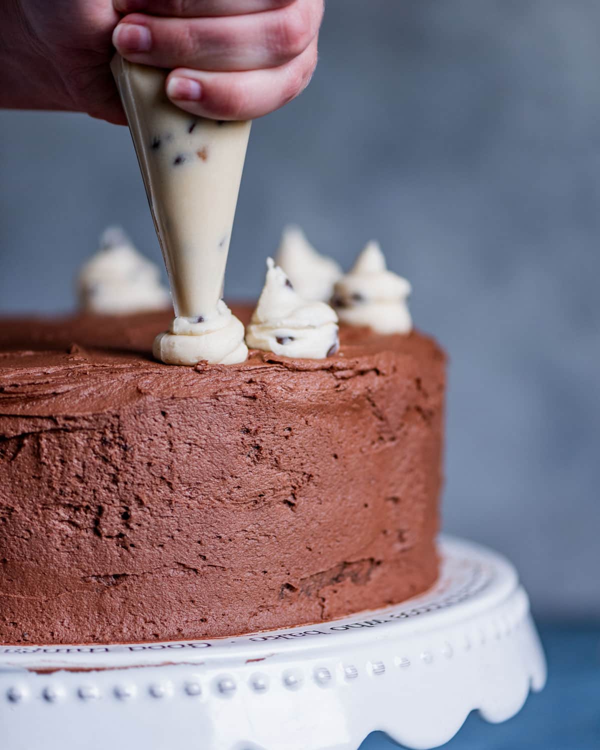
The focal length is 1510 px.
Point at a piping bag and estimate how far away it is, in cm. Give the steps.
Position in the image: (187, 207)
Opposite edges: (163, 70), (217, 360)
Apparent span = √((217 − 163)² + (360 − 70)²) = 295 px
True span ≈ 9.3 cm
Depth = focal length × true span / apparent span = 1510 × 9.3 / 295 = 47.6 cm
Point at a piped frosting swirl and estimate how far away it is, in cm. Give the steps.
Position in the image: (291, 321)
Opposite edges: (260, 295), (331, 354)
Apparent span = √((331 − 260)² + (354 − 295)²) = 92 px
True span ≈ 3.2 cm
Depth = focal length × true span / apparent span = 1510 × 3.2 / 92 = 52.5 cm
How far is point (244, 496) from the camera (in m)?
0.501
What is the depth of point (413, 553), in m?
0.570
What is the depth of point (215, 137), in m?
0.469
